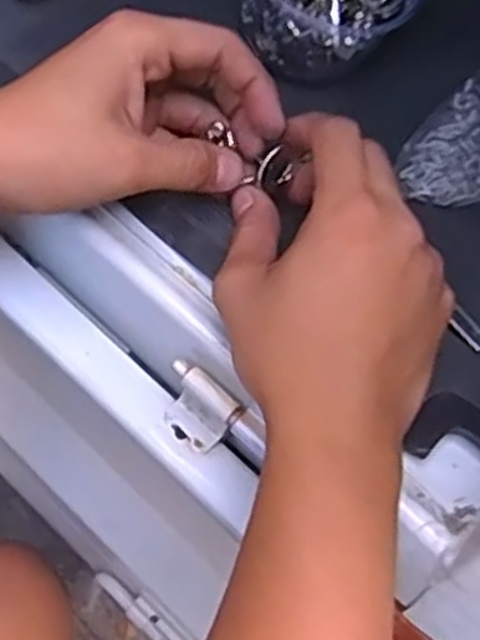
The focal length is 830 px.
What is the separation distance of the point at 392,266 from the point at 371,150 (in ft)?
0.203

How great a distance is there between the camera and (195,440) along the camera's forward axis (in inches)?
15.59

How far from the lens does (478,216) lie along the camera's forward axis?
42.8 cm

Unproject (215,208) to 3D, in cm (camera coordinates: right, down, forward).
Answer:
(-1.2, -5.4, 40.3)

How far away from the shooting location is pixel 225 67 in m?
0.369

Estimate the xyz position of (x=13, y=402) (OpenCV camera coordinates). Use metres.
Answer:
(-0.168, 0.061, 0.598)

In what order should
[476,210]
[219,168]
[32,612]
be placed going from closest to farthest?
1. [219,168]
2. [476,210]
3. [32,612]

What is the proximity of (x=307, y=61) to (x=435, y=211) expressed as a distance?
10.4 centimetres

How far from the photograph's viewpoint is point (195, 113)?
1.319ft

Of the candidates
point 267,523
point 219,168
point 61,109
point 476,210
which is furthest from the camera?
point 476,210

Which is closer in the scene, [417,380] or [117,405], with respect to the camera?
[417,380]

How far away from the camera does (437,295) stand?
1.147ft

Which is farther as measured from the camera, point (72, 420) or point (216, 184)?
point (72, 420)

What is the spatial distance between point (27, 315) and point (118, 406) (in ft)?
0.223

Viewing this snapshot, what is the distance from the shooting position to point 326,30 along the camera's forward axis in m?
0.421

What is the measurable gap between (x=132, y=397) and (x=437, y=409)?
0.466 feet

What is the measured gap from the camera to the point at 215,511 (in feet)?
1.271

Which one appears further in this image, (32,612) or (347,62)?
(32,612)

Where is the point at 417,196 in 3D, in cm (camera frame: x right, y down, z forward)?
(8.8, -6.2, 42.8)

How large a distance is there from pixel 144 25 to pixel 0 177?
0.294ft

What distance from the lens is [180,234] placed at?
15.78 inches

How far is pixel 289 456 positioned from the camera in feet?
1.012

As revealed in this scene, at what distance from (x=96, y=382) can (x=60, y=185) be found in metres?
0.101
